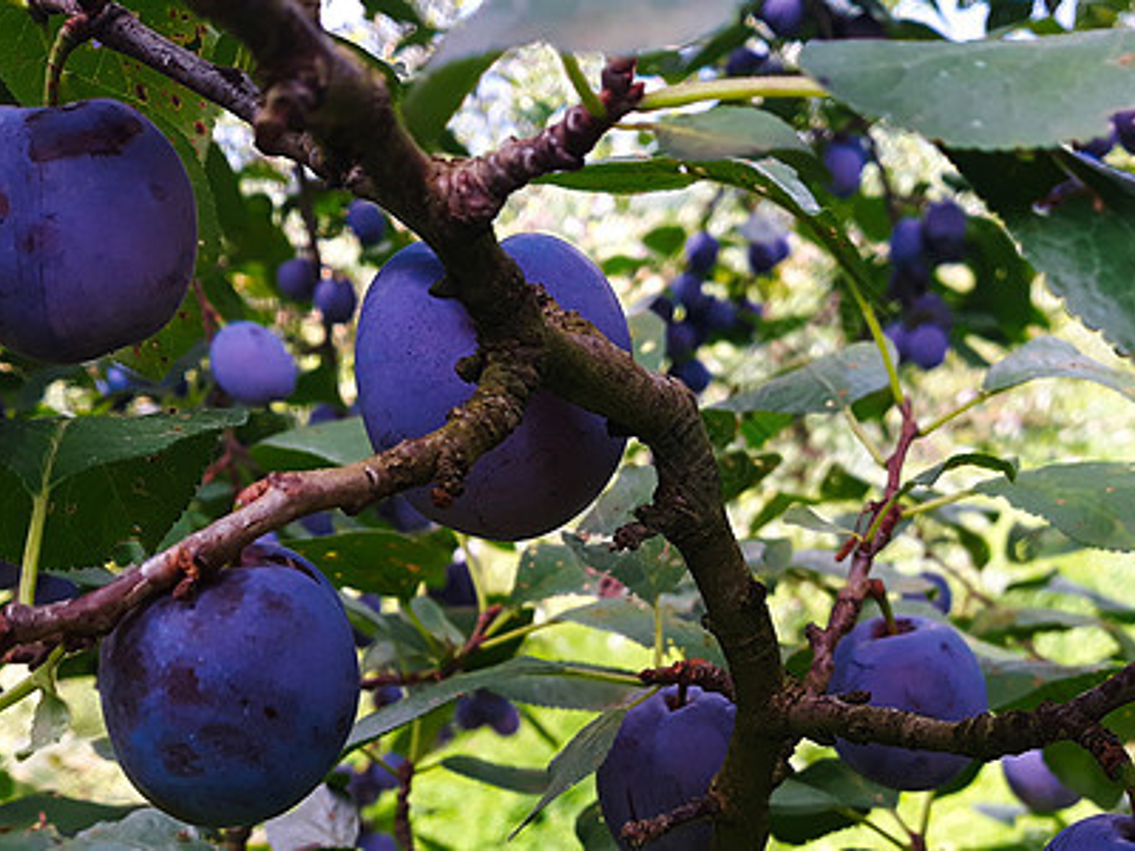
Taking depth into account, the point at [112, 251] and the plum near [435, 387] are 58mm apart.
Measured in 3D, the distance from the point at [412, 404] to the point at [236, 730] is 49mm.
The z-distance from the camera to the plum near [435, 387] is 259mm.
